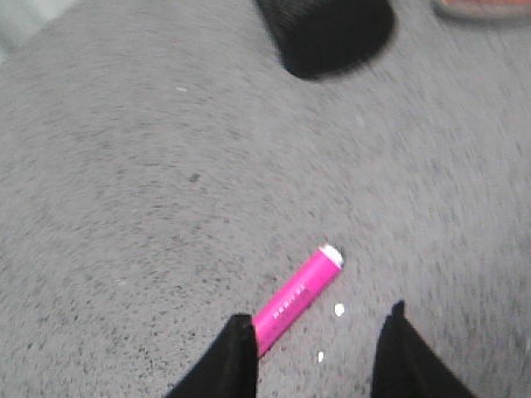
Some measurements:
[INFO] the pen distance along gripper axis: 14.9 centimeters.
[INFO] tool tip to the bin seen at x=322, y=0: 24.1 centimeters.
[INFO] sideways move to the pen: 0.6 centimeters to the left.
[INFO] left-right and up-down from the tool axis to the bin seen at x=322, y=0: 0.7 centimeters to the right, 6.0 centimeters up.
